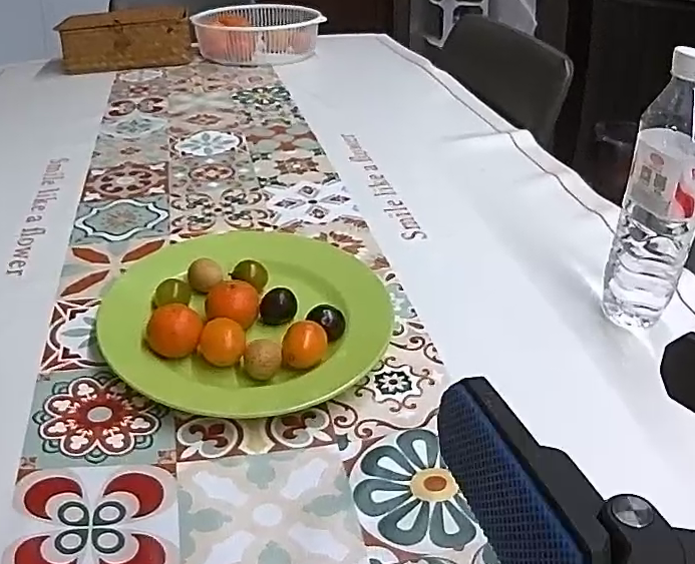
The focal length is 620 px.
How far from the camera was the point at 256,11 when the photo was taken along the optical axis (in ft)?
4.056

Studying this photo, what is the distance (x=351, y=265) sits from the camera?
1.666 ft

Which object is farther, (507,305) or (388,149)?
(388,149)

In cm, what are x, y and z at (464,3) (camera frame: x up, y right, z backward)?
(102.4, 49.3, -216.0)

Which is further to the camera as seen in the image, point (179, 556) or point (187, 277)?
point (187, 277)

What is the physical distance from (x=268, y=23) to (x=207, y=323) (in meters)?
1.009

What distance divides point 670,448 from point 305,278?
0.320 m

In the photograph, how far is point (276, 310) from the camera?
456mm

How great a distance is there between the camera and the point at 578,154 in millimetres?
2188

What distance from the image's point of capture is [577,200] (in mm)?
674

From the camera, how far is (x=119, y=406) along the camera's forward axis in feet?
1.267

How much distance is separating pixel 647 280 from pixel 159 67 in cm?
94.5

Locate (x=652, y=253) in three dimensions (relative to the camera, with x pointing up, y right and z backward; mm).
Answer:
(14, 242, -443)

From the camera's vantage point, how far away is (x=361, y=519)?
0.333 metres

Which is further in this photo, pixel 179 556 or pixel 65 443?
pixel 65 443

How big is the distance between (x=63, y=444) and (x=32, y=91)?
2.744 feet

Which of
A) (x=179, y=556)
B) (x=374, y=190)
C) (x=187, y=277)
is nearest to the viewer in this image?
(x=179, y=556)

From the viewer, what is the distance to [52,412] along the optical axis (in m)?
0.372

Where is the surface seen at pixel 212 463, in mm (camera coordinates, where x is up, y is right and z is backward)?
(-111, -77, -356)

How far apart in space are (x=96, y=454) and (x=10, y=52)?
195.2cm

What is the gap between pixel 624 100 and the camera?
2.172 metres

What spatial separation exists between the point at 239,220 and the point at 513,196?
1.001 ft

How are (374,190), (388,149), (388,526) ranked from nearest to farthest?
1. (388,526)
2. (374,190)
3. (388,149)
